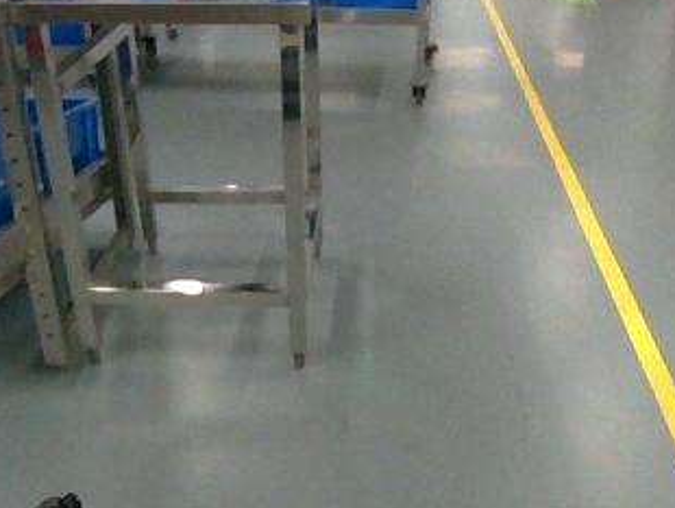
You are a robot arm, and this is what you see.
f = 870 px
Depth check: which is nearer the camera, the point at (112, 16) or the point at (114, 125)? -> point at (112, 16)
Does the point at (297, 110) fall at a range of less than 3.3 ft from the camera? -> no
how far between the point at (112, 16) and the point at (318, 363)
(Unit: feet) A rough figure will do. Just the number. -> 3
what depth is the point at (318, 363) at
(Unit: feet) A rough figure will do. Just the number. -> 6
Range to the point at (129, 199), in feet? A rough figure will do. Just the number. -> 8
